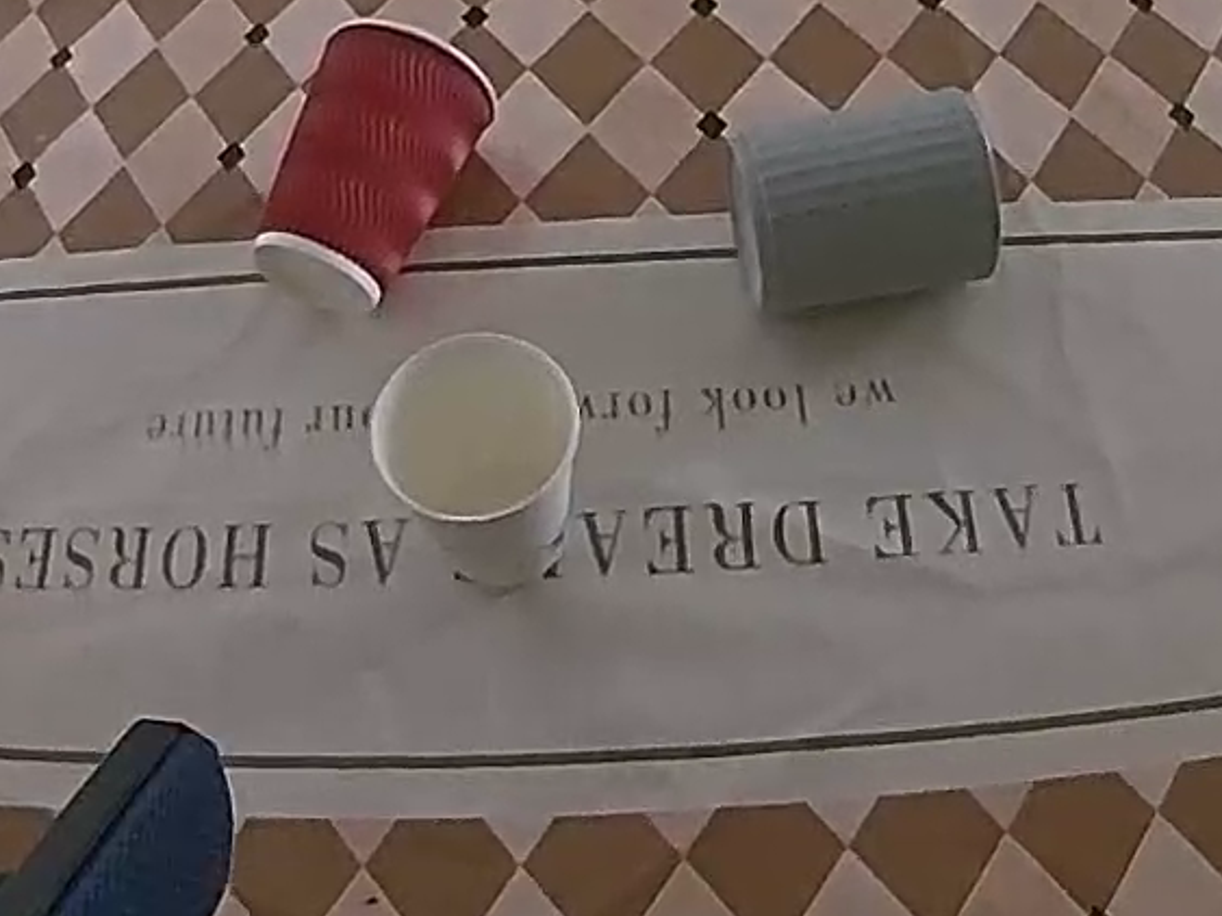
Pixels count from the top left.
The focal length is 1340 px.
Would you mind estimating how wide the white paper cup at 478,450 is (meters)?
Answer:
The width across the white paper cup at 478,450 works out to 0.075 m.
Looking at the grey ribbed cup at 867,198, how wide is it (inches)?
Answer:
To grasp the grey ribbed cup at 867,198, the gripper must open about 4.3 in.
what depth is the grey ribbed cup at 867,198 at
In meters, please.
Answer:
Along the camera's viewing axis, the grey ribbed cup at 867,198 is 0.541 m out.
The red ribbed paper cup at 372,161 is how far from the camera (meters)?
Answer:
From the viewpoint of this photo, the red ribbed paper cup at 372,161 is 0.555 m away.
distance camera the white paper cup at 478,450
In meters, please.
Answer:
From the lens, the white paper cup at 478,450 is about 0.487 m away.
